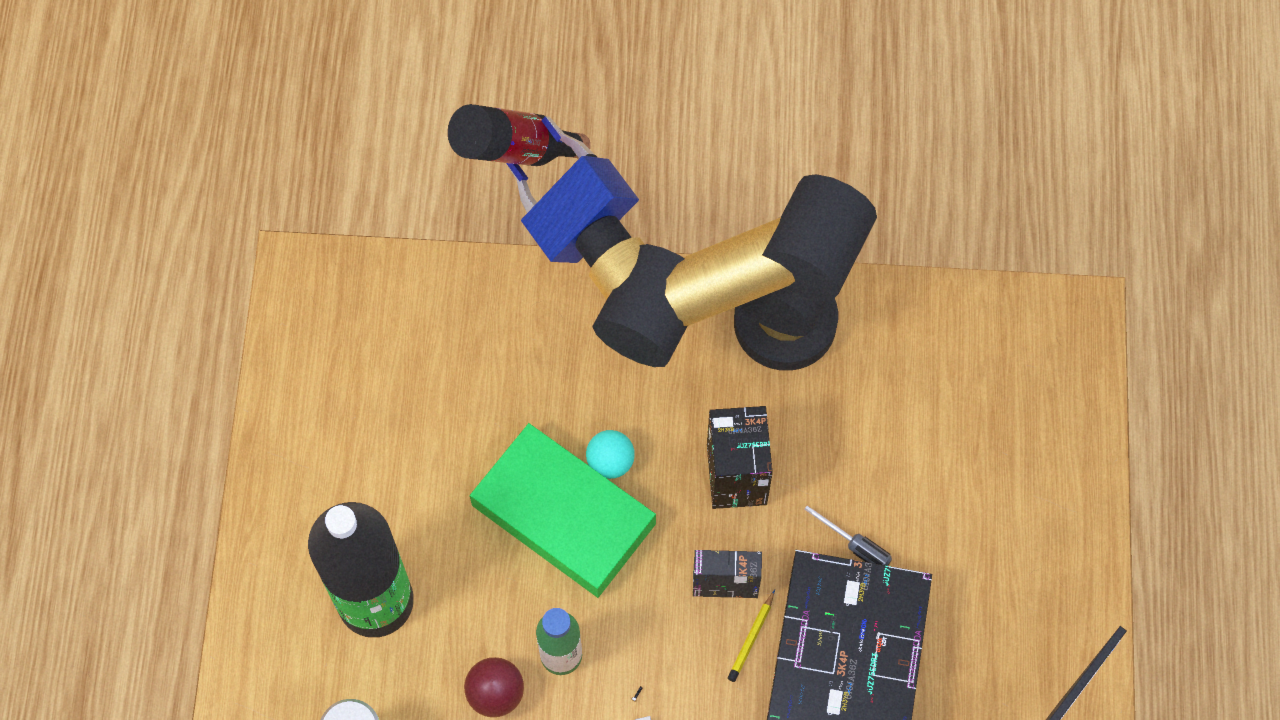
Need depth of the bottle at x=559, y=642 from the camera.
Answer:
2.36m
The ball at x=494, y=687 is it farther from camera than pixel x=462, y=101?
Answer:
no
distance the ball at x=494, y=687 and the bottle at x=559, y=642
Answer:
0.10m
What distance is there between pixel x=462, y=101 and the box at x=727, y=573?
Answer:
1.31m
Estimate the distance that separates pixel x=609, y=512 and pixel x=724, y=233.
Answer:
0.99m
